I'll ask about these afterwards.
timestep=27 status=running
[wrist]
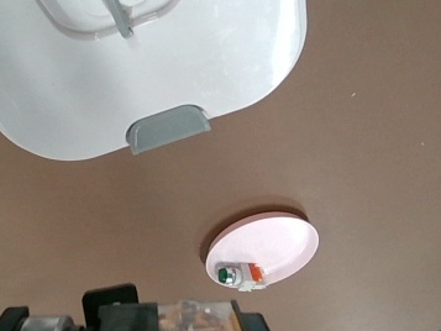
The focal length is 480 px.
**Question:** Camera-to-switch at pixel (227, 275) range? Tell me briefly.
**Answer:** 78.0 cm, roughly.

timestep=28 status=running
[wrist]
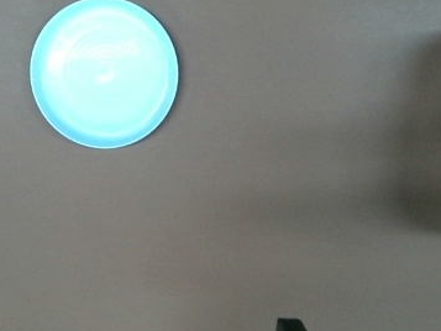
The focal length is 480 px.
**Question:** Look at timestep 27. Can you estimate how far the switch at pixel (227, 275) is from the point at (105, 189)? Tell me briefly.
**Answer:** About 27.7 cm apart.

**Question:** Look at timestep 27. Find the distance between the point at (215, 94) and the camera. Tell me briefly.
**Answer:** The camera is 35.5 cm from the point at (215, 94).

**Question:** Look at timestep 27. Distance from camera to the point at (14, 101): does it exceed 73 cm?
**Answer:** No

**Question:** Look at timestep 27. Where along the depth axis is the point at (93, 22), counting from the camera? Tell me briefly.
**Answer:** Its depth is about 29.2 cm.

